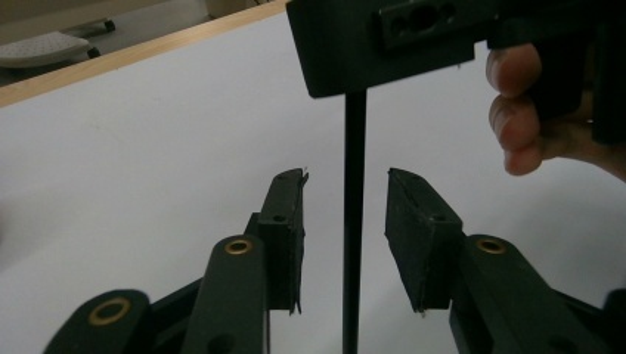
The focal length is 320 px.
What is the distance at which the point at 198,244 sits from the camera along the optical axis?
216 millimetres

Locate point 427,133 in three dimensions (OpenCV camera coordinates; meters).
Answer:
(0.103, -0.038, 0.287)

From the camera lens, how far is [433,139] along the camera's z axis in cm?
28.1

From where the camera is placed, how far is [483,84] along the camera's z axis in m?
0.338

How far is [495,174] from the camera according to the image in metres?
0.252

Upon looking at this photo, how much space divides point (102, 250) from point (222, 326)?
210 millimetres

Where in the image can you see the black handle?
(355, 221)

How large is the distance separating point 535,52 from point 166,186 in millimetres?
247

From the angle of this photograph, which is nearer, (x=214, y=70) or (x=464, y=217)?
(x=464, y=217)

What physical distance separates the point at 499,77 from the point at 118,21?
7.641ft

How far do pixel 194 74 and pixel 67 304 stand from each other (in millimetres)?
260

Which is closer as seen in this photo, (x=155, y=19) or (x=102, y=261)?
(x=102, y=261)

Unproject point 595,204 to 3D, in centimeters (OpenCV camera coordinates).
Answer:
(20.6, 2.1, 23.1)

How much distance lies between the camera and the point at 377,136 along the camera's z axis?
28.5cm

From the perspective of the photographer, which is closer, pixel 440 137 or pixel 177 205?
pixel 177 205

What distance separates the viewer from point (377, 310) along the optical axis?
184mm

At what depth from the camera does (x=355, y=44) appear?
5.8 centimetres

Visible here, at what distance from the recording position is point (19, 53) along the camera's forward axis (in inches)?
57.39
